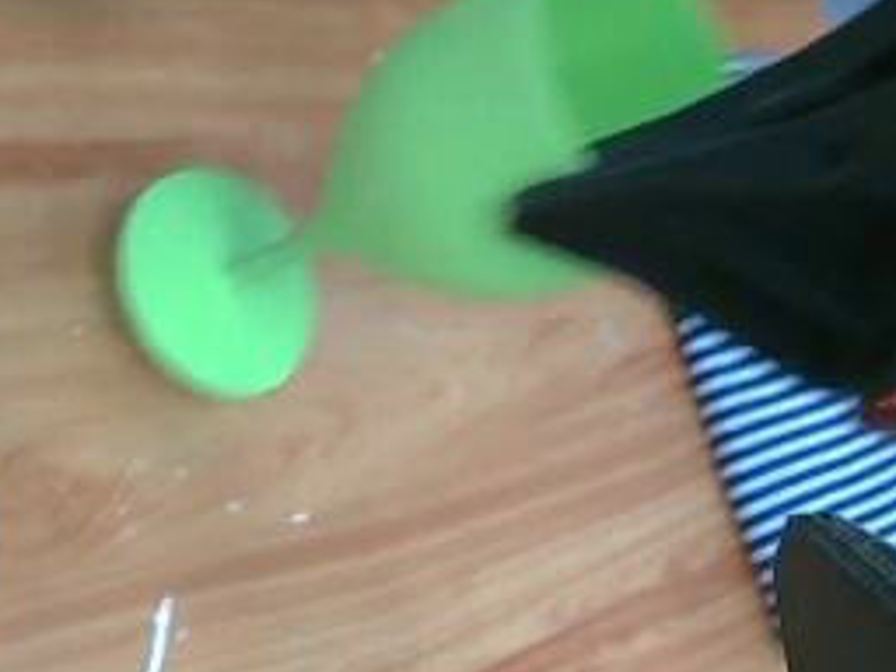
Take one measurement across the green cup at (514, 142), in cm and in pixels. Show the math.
Physical span ≈ 19.2 cm
Endpoints: (163, 366), (710, 18)
Span in the image = sqrt((710 - 163)^2 + (366 - 18)^2) = 648 px
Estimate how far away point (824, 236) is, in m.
0.27
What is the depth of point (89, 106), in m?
0.45
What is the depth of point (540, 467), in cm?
53.7
